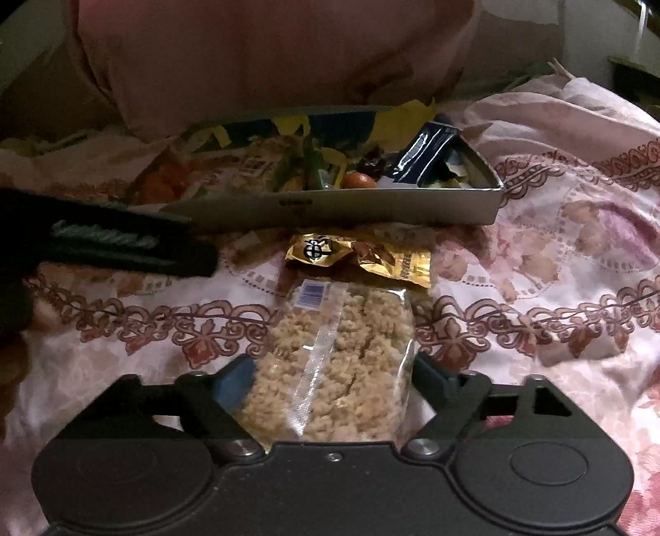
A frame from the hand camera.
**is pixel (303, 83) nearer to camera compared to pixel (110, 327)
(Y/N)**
N.

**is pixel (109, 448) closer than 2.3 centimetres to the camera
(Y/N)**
N.

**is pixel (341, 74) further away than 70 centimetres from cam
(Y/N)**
N.

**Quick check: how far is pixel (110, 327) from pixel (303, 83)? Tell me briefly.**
From pixel (110, 327) to pixel (303, 83) it is 54.8 centimetres.

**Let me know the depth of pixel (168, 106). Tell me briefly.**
The scene depth at pixel (168, 106) is 48.8 centimetres.

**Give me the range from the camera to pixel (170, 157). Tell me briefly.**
Judging by eye, pixel (170, 157) is 32.9 centimetres from the camera.

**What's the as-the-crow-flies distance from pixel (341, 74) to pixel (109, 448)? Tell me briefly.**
The distance separating pixel (341, 74) and pixel (109, 448) is roughly 62.3 centimetres.

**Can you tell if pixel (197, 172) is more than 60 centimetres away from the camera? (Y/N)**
N.

